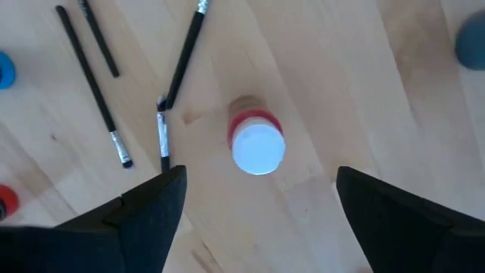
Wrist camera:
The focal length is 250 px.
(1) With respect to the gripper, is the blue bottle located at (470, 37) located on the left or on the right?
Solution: Right.
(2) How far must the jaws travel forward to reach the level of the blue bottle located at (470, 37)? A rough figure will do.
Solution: Around 115 mm.
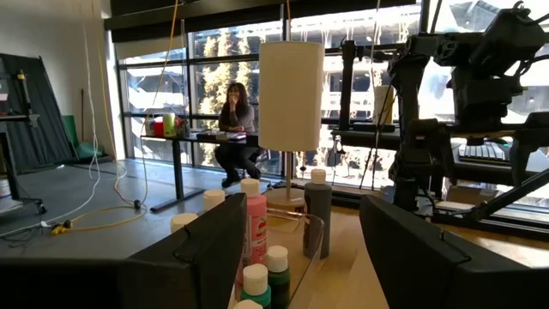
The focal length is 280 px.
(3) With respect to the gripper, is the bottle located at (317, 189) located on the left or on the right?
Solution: Right.
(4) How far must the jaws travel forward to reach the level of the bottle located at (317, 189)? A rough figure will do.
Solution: Around 340 mm.
